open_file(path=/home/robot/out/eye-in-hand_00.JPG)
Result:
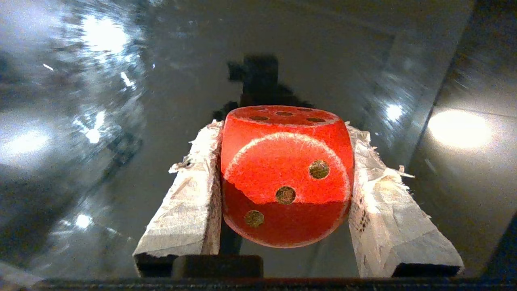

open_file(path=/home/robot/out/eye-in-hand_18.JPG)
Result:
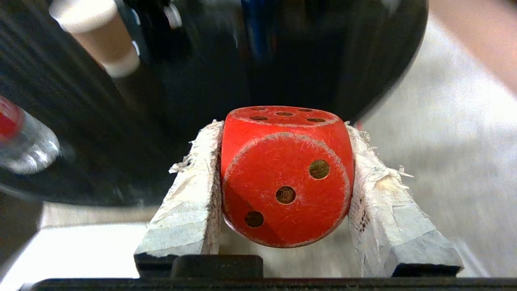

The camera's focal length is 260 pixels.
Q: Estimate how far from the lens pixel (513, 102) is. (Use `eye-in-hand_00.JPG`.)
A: 17.0 centimeters
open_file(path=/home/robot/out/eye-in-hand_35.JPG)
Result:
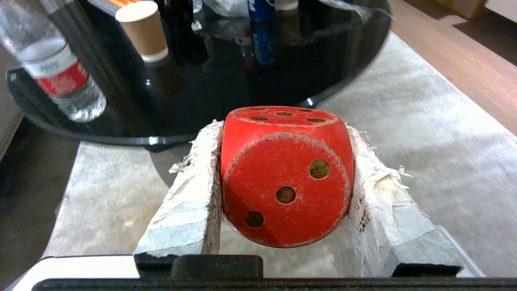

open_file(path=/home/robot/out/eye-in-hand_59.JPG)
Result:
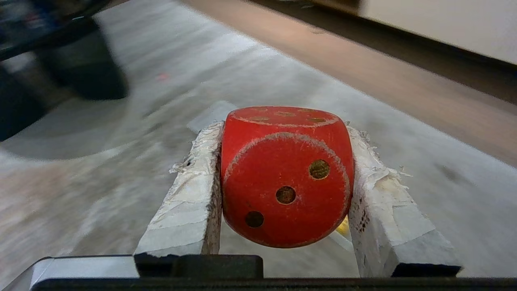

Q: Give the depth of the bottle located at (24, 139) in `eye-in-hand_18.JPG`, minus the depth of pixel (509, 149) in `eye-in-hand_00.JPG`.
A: 13.1 centimeters
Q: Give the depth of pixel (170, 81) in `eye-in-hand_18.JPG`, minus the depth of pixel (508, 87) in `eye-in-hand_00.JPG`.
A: 24.3 centimeters
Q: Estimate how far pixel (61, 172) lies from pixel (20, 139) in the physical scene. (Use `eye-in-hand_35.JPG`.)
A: 32.0 centimeters
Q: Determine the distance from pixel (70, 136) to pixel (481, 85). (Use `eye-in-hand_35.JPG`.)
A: 138.9 centimeters
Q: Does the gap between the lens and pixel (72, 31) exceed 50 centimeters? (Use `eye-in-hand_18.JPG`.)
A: nope
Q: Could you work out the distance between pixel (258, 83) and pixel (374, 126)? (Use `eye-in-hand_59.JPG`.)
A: 52.6 centimeters
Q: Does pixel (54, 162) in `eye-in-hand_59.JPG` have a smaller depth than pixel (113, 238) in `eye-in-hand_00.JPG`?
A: nope
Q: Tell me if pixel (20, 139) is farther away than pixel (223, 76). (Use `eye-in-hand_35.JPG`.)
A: yep
